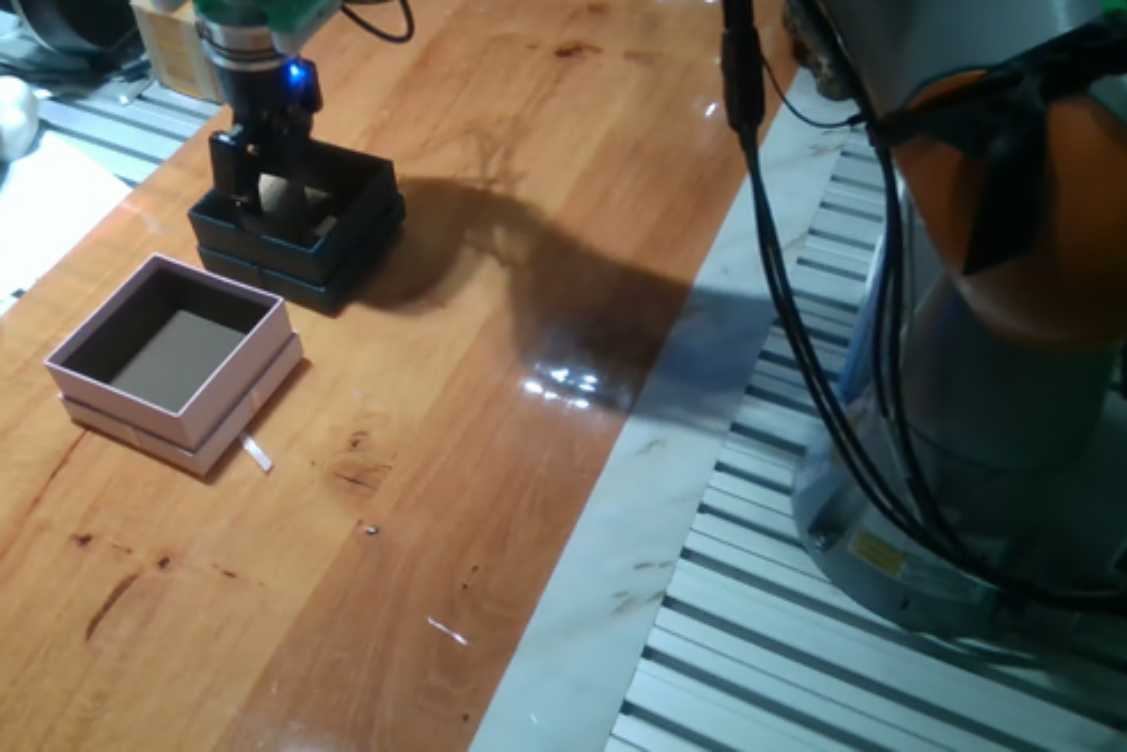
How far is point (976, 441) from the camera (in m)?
0.655
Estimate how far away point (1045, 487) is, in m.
0.655
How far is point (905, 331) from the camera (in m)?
0.699
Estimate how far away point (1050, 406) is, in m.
0.645
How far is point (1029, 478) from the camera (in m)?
0.652
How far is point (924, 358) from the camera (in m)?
0.681
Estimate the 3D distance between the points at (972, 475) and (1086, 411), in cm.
7.6
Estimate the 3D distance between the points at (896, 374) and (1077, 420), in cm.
10.7
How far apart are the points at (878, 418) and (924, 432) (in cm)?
3.8
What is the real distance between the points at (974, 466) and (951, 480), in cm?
2.0
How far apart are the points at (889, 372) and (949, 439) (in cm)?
6.0
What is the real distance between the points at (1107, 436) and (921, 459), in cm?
10.7
